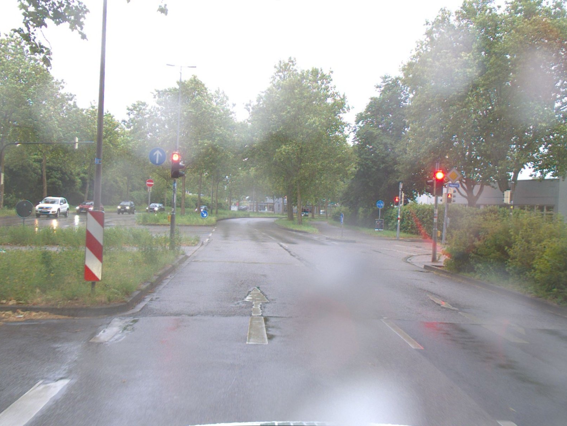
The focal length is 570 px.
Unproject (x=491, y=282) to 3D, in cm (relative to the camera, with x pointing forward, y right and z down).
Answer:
(1336, 484, 154)

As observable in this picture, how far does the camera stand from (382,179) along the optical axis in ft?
183

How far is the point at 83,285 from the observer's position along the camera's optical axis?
9041mm

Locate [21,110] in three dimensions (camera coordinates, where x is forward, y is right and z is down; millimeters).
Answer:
(45902, -21150, -7873)

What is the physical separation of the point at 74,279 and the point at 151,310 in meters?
2.37

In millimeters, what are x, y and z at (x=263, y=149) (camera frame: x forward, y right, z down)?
(54657, -1951, -5737)

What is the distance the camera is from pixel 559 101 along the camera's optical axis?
4919 centimetres

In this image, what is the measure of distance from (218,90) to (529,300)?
60.6 meters

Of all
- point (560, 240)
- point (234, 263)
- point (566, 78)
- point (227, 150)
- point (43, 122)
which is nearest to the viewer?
point (560, 240)

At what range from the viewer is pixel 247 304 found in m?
9.21

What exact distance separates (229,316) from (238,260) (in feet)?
27.9

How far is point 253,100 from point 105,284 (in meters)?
43.4

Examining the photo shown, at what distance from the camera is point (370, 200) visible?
5684 centimetres

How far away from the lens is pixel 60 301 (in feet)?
26.9

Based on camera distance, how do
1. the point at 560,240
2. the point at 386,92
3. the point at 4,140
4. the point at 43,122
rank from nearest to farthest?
the point at 560,240, the point at 4,140, the point at 43,122, the point at 386,92

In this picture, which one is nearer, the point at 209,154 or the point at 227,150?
the point at 209,154

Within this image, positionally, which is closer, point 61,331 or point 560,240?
point 61,331

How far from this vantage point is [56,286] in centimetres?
908

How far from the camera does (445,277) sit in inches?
591

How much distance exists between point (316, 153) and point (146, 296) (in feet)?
169

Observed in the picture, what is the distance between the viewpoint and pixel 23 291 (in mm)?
8290

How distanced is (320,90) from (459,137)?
58.4 ft

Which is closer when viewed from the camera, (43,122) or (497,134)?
(497,134)
